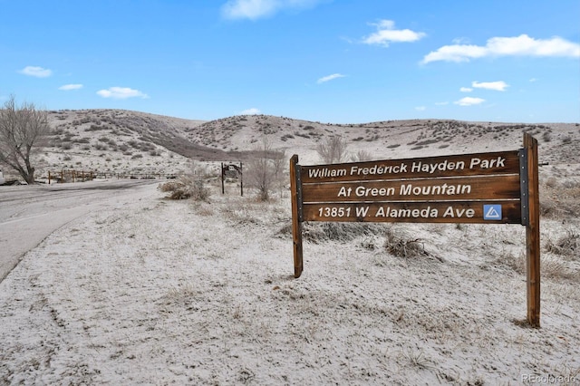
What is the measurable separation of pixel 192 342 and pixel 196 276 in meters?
1.68

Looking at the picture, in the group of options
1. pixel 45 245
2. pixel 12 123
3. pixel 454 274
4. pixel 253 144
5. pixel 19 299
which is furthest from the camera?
pixel 253 144

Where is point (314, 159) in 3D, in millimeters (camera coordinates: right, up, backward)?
(2890, 3941, -38156)

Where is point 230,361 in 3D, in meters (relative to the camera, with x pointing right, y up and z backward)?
(-0.49, -1.39, -2.71)

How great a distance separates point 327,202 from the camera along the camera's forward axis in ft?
14.5

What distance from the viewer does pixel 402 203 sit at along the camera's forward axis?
3881 millimetres

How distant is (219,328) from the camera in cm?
321

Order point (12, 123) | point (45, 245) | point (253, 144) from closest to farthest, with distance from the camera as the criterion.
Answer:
point (45, 245) < point (12, 123) < point (253, 144)

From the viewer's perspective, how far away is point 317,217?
14.7ft

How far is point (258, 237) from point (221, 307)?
124 inches

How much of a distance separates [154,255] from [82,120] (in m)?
69.0

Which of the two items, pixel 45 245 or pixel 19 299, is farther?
pixel 45 245

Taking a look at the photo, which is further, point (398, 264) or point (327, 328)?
point (398, 264)

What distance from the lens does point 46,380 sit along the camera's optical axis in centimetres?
246

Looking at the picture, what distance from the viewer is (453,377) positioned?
2559mm

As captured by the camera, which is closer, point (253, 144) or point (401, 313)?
point (401, 313)

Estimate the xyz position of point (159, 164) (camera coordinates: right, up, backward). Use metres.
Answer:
(-15.25, 3.32, -38.31)

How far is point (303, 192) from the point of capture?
15.0 feet

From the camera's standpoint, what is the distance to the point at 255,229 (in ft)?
24.1

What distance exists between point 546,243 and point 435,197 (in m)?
4.75

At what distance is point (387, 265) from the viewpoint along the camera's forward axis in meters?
5.12

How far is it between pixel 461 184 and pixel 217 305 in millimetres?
2997

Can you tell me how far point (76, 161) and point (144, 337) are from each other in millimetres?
41967
